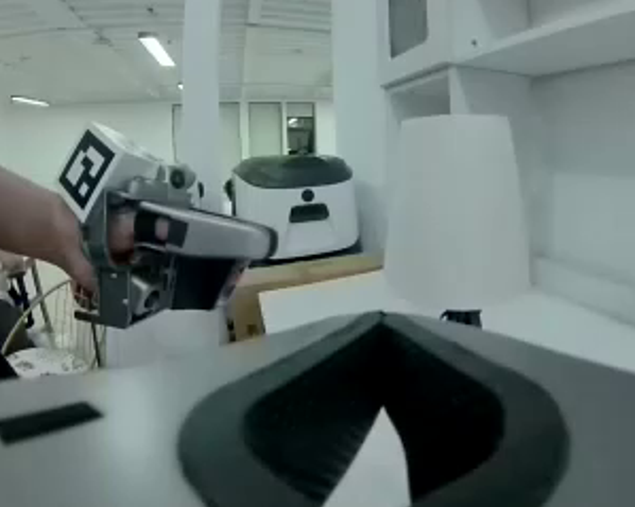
Of point x=130, y=92 and point x=292, y=185, the one in front from the camera's view is point x=292, y=185.
Between point x=372, y=132 and point x=623, y=283, the one closer to the camera is point x=623, y=283.
From the lens, point x=177, y=28 is about 9.8 feet away.
